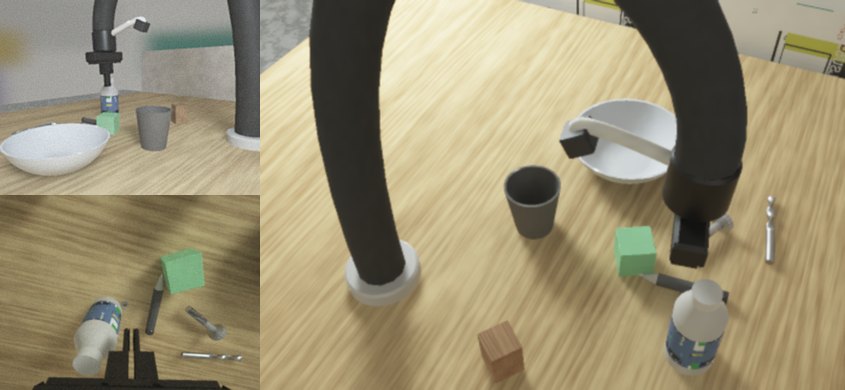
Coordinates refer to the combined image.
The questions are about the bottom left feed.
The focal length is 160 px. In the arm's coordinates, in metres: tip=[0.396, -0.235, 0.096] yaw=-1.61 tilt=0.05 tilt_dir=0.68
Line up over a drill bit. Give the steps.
Drill bit: at (209, 356)
Where the gripper would land: (133, 295)
Error right in the picture: about 0.146 m
Error up in the picture: about -0.119 m
Picture right, in the arm's axes = (cos(yaw), sin(yaw)) = (cos(-1.61), sin(-1.61)) = (-0.039, -0.999)
Picture up, in the arm's axes = (-sin(yaw), cos(yaw)) = (0.999, -0.039)
Move = error right * picture right + error up * picture up = 0.146 * (-0.039, -0.999) + (-0.119) * (0.999, -0.039) = (-0.125, -0.141) m
Goal = tip + move = (0.396, -0.235) + (-0.125, -0.141) = (0.271, -0.376) m
Length of the move = sqrt((-0.125)^2 + (-0.141)^2) = 0.188 m
Lined up before the move (within 0.02 m)? 0.188 >= 0.02, so no
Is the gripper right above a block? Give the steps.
Block: at (183, 270)
Where the gripper would land: (133, 295)
Error right in the picture: about 0.062 m
Error up in the picture: about 0.053 m
Picture right, in the arm's axes = (cos(yaw), sin(yaw)) = (cos(-1.61), sin(-1.61)) = (-0.039, -0.999)
Picture up, in the arm's axes = (-sin(yaw), cos(yaw)) = (0.999, -0.039)
Move = error right * picture right + error up * picture up = 0.062 * (-0.039, -0.999) + 0.053 * (0.999, -0.039) = (0.051, -0.064) m
Goal = tip + move = (0.396, -0.235) + (0.051, -0.064) = (0.447, -0.299) m
Length of the move = sqrt(0.051^2 + (-0.064)^2) = 0.082 m
Lined up (within 0.02 m)? 0.082 >= 0.02, so no
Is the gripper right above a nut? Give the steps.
Nut: at (125, 302)
Where the gripper would land: (133, 295)
Error right in the picture: about -0.014 m
Error up in the picture: about -0.010 m
Picture right, in the arm's axes = (cos(yaw), sin(yaw)) = (cos(-1.61), sin(-1.61)) = (-0.039, -0.999)
Picture up, in the arm's axes = (-sin(yaw), cos(yaw)) = (0.999, -0.039)
Move = error right * picture right + error up * picture up = -0.014 * (-0.039, -0.999) + (-0.010) * (0.999, -0.039) = (-0.009, 0.014) m
Goal = tip + move = (0.396, -0.235) + (-0.009, 0.014) = (0.387, -0.221) m
Length of the move = sqrt((-0.009)^2 + 0.014^2) = 0.017 m
Lined up (within 0.02 m)? 0.017 < 0.02, so yes
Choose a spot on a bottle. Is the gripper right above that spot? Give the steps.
Bottle: at (97, 335)
Where the gripper would land: (133, 295)
Error right in the picture: about -0.040 m
Error up in the picture: about -0.010 m
Picture right, in the arm's axes = (cos(yaw), sin(yaw)) = (cos(-1.61), sin(-1.61)) = (-0.039, -0.999)
Picture up, in the arm's axes = (-sin(yaw), cos(yaw)) = (0.999, -0.039)
Move = error right * picture right + error up * picture up = -0.040 * (-0.039, -0.999) + (-0.010) * (0.999, -0.039) = (-0.008, 0.040) m
Goal = tip + move = (0.396, -0.235) + (-0.008, 0.040) = (0.388, -0.195) m
Length of the move = sqrt((-0.008)^2 + 0.040^2) = 0.041 m
Lined up (within 0.02 m)? 0.041 >= 0.02, so no
